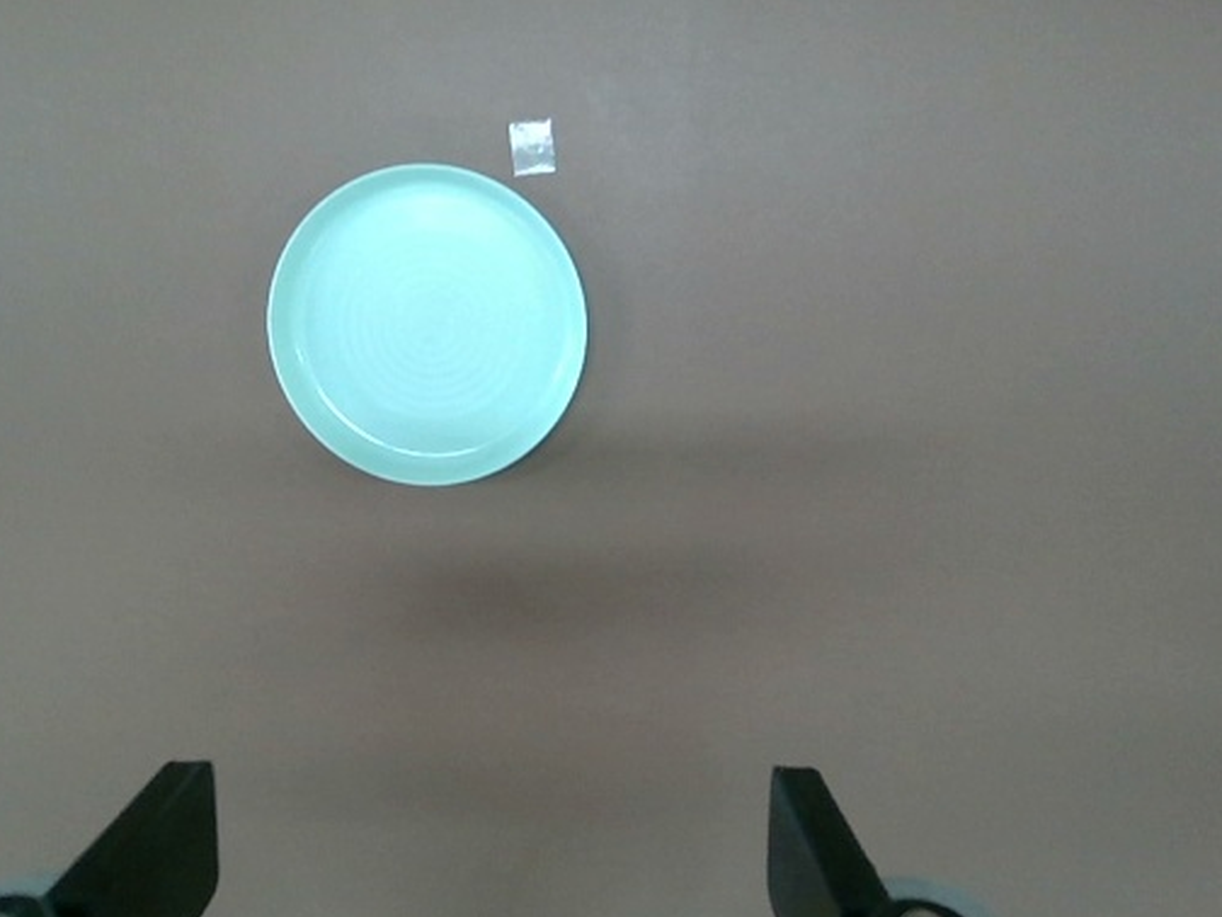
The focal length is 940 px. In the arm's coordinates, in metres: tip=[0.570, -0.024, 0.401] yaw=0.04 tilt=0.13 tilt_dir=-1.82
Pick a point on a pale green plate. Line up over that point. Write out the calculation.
Pale green plate: at (427, 302)
Going straight down, the gripper lands at: (561, 397)
Error right in the picture ~ -0.078 m
Error up in the picture ~ 0.056 m
Picture right, in the arm's axes = (cos(yaw), sin(yaw)) = (cos(0.04), sin(0.04)) = (0.999, 0.040)
Picture up, in the arm's axes = (-sin(yaw), cos(yaw)) = (-0.040, 0.999)
Move = error right * picture right + error up * picture up = -0.078 * (0.999, 0.040) + 0.056 * (-0.040, 0.999) = (-0.080, 0.053) m
New position = tip + move = (0.570, -0.024) + (-0.080, 0.053) = (0.490, 0.029) m
Distance to move = sqrt((-0.080)**2 + 0.053**2) = 0.096 m
Lined up before moving (within 0.02 m)? 0.096 >= 0.02, so no
